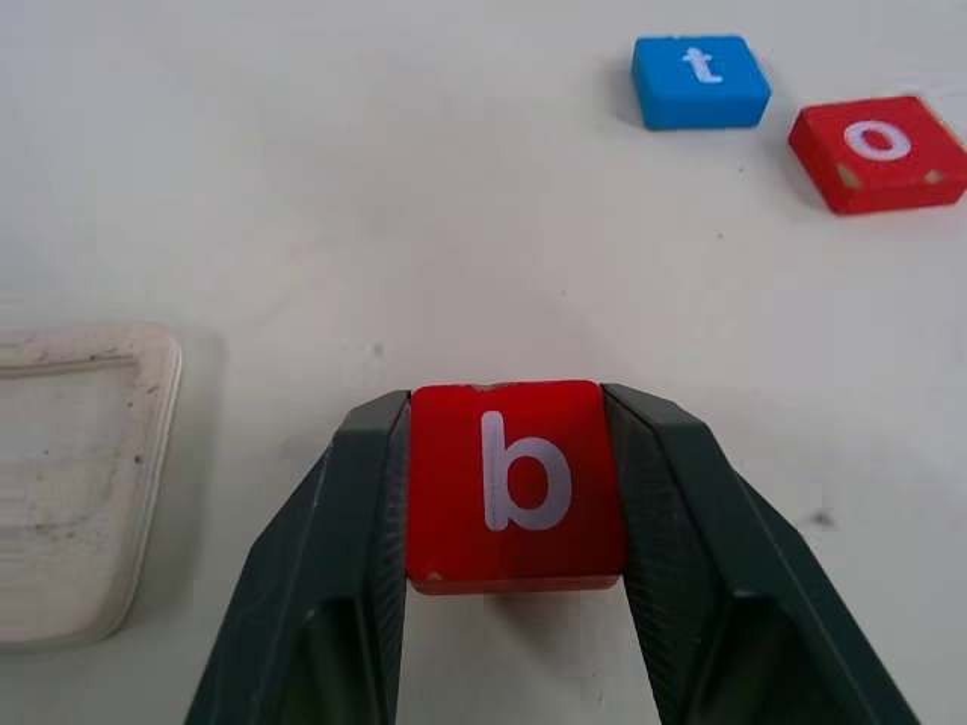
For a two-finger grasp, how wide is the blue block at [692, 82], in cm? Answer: 3.4
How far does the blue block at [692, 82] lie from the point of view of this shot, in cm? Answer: 16.1
